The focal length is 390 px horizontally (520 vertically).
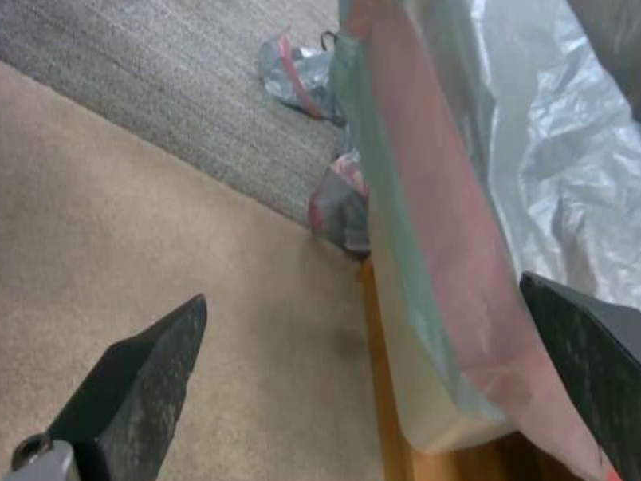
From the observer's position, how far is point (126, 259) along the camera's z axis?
44.1 centimetres

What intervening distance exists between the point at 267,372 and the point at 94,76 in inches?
15.19

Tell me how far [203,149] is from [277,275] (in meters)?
0.187

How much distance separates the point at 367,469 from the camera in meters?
0.498

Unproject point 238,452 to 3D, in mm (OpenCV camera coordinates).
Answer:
(-87, 170, 411)

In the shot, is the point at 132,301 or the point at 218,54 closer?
the point at 132,301

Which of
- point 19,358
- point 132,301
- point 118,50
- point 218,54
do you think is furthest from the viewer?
point 218,54

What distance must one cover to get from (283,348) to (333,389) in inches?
3.29

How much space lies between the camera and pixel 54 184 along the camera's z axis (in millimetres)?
436

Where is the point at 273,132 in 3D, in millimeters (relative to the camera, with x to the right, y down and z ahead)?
(-88, -151, 734)

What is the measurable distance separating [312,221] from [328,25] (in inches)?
26.92

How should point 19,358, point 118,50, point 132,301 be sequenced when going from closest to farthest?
point 19,358, point 132,301, point 118,50

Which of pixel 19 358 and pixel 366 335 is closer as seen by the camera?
pixel 19 358

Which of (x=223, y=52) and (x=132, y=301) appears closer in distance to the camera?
(x=132, y=301)

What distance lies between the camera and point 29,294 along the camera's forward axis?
1.208 feet

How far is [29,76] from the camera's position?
48.6 cm

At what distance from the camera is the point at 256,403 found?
17.76 inches

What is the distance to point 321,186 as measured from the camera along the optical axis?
60.3 centimetres

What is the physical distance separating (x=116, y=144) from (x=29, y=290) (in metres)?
0.190

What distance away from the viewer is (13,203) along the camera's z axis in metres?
0.400

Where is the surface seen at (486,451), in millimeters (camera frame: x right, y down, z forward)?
(252, 240, 569)

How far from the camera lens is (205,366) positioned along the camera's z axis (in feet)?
1.430

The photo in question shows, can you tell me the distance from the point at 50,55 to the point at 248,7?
19.27 inches
